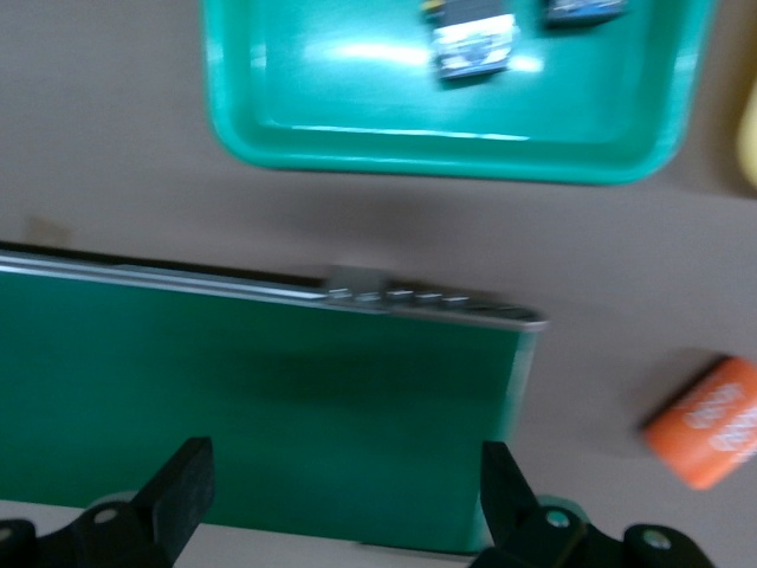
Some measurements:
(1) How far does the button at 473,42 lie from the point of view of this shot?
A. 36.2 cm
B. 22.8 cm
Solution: B
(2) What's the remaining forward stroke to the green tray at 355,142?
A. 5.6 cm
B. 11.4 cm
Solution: B
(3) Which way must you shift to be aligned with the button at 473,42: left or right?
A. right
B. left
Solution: A
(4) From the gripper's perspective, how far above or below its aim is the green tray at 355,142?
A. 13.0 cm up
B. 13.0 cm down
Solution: A
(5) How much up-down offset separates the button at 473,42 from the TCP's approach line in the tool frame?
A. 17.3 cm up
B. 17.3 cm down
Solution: A
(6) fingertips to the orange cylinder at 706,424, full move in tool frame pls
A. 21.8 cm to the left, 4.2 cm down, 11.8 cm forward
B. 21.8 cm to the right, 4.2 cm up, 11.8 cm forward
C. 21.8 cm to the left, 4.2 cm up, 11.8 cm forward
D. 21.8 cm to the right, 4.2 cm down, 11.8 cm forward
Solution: D
